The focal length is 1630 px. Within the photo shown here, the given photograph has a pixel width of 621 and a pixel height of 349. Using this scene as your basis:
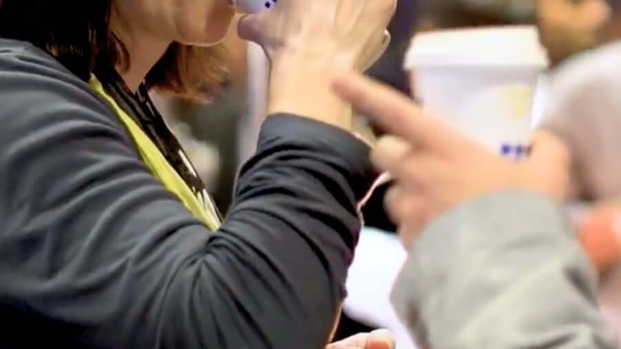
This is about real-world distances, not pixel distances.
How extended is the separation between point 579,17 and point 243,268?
3.31 m

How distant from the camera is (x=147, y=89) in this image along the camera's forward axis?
1439 mm

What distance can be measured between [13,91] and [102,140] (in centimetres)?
7

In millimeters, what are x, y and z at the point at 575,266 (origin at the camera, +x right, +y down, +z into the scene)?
(160, 56, 984)

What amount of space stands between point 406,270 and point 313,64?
0.18 m

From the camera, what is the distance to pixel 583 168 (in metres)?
3.98

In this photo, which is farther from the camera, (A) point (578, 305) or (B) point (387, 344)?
(B) point (387, 344)

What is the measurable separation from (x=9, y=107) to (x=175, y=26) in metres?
0.22

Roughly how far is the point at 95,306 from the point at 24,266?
54mm

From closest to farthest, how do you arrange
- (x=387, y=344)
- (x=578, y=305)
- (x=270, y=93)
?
(x=578, y=305), (x=270, y=93), (x=387, y=344)

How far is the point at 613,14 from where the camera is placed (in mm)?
7180

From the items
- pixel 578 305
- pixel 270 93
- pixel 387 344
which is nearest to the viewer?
pixel 578 305

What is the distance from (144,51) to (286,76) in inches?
7.9

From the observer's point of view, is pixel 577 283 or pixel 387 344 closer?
pixel 577 283

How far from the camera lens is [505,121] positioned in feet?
3.51

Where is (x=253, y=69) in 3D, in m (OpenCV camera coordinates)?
(-0.17, -0.31, 4.76)

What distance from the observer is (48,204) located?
1048 millimetres

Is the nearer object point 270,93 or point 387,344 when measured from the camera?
point 270,93

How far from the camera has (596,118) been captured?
156 inches

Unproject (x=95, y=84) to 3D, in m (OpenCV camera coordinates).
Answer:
(-0.16, -0.07, 1.20)

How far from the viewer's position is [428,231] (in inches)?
39.8

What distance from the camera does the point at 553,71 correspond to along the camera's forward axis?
13.8 ft

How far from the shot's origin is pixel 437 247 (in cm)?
100
